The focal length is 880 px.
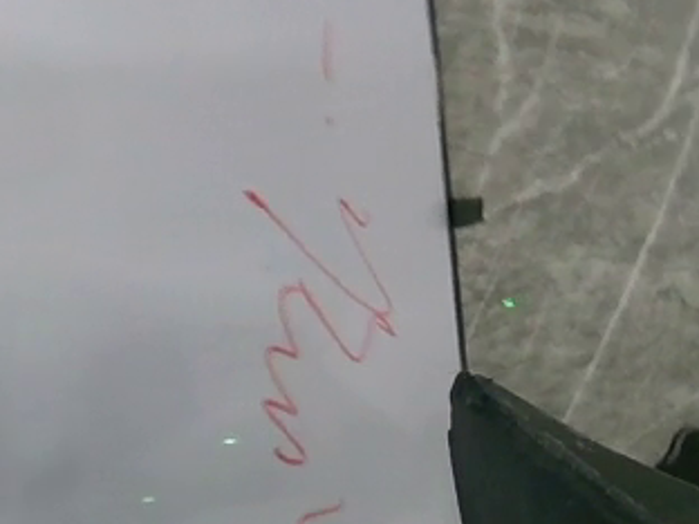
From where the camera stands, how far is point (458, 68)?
441 millimetres

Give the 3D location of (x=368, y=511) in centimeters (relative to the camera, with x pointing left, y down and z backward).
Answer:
(-0.6, 9.2, -32.6)

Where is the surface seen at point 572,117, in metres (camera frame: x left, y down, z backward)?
(-0.112, -0.074, -0.469)

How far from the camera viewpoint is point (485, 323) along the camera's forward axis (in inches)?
17.66

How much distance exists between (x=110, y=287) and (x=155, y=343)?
2.2cm

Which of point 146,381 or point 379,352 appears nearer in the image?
point 146,381

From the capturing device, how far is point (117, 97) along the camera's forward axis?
22.3 cm

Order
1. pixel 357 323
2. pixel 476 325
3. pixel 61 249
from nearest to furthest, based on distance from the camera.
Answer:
pixel 61 249 → pixel 357 323 → pixel 476 325

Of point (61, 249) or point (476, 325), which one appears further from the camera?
point (476, 325)

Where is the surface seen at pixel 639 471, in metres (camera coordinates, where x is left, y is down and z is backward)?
(-0.033, 0.024, -0.105)

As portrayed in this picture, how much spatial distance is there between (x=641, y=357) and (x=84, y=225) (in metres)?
0.359

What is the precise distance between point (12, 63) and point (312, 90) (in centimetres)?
13.2

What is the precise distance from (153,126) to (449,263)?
201mm

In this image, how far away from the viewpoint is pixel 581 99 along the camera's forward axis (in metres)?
0.471

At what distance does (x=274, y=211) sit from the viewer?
28.4 centimetres

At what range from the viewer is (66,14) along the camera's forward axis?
0.686 feet

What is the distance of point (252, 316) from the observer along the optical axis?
0.269 meters

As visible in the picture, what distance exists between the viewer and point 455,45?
44.0 centimetres

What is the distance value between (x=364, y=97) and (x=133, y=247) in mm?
145

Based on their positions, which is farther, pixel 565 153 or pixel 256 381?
pixel 565 153

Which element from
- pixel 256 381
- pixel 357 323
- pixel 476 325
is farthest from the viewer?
pixel 476 325

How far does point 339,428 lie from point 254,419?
0.052 m

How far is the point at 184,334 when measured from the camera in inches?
9.48
